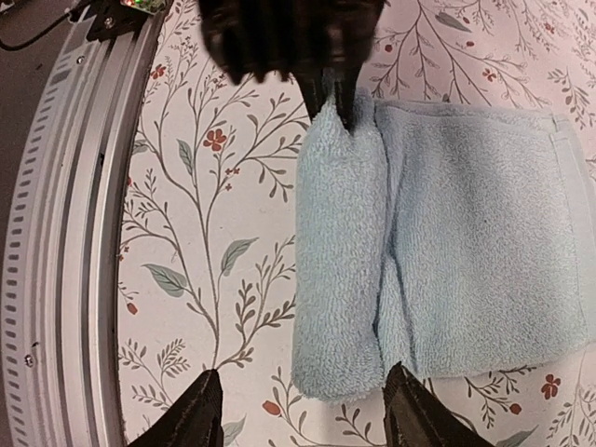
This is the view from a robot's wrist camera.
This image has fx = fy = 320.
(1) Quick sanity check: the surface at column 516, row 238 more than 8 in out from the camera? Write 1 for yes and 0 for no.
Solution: 0
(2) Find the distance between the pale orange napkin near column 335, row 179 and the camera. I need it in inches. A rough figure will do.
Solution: I don't see a pale orange napkin.
